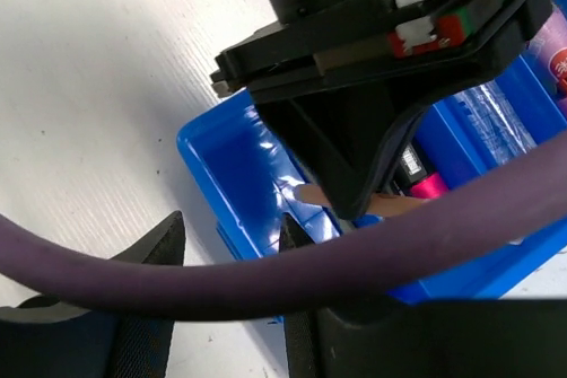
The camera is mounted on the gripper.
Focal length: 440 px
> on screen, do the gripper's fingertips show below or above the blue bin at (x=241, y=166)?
below
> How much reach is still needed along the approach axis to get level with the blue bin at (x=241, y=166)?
~147mm
